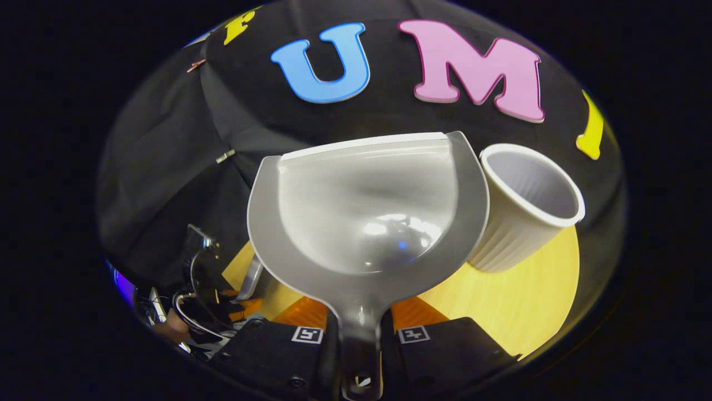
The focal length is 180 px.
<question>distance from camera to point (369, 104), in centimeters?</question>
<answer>35.4 centimeters</answer>
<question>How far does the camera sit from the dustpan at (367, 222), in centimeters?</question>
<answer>15.4 centimeters</answer>
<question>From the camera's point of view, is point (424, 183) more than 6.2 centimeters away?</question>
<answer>yes</answer>
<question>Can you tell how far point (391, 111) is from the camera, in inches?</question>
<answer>14.1 inches</answer>
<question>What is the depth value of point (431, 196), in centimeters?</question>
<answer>14.5 centimeters</answer>
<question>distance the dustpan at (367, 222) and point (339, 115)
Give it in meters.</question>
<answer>0.380 meters</answer>
